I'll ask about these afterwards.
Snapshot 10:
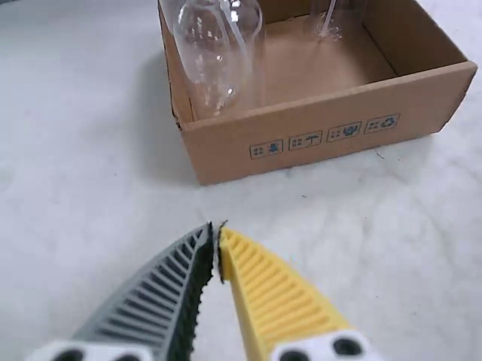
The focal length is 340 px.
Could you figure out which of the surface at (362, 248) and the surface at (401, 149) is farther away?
The surface at (401, 149).

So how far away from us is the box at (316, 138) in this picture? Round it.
~20 cm.

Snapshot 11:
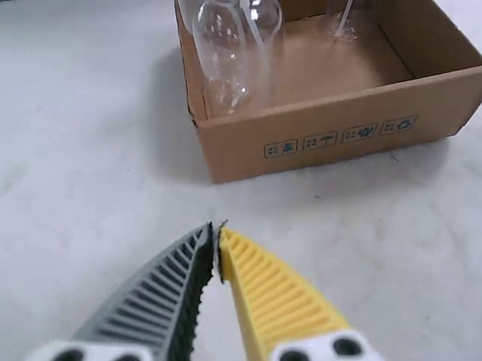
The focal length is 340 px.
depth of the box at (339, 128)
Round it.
~19 cm.

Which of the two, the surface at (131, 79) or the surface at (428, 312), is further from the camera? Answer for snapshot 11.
The surface at (131, 79).

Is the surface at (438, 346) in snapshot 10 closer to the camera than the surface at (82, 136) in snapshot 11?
Yep.

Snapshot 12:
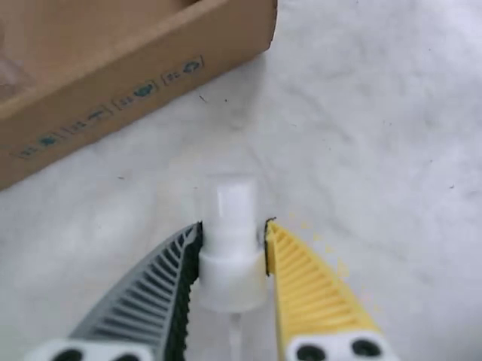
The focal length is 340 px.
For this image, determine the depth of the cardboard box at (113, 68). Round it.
~13 cm.

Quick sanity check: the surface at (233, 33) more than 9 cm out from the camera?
Yep.

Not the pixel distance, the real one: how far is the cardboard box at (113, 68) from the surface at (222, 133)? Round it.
~7 cm.

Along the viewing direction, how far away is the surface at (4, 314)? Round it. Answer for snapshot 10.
~19 cm.

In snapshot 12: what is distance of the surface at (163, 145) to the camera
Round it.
~18 cm.

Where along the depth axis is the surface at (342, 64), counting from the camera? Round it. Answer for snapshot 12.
~18 cm.

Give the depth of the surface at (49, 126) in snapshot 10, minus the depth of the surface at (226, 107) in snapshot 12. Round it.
9 cm.

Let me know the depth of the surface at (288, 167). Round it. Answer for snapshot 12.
~18 cm.

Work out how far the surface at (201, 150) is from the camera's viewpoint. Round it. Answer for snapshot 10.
~18 cm.

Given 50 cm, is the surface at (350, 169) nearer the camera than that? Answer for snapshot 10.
Yep.

